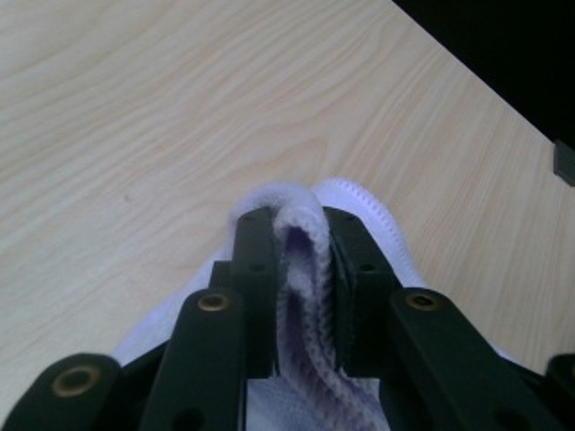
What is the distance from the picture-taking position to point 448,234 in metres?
0.23

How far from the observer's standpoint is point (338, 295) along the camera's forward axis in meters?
0.09

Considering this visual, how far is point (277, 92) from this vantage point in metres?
0.22

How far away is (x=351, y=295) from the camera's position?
0.256 ft

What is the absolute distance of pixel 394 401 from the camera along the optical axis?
7.1 cm

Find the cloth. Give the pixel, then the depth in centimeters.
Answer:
(300, 270), 9.8 centimeters

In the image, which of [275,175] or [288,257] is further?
[275,175]

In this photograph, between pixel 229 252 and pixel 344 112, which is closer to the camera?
pixel 229 252

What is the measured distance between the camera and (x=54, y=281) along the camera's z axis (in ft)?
0.42

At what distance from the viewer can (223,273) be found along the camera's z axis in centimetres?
8.5

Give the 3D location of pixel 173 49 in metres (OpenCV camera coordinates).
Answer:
(-0.061, -0.088, 0.201)

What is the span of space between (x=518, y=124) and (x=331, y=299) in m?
0.32

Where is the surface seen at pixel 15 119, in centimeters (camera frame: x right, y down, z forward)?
(-10.9, -3.9, 14.6)

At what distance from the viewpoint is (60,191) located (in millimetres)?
142

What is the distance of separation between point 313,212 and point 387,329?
36 millimetres

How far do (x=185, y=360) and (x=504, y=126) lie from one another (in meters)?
0.34

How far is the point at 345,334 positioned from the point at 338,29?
0.838 ft

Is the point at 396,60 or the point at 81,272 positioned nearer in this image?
the point at 81,272
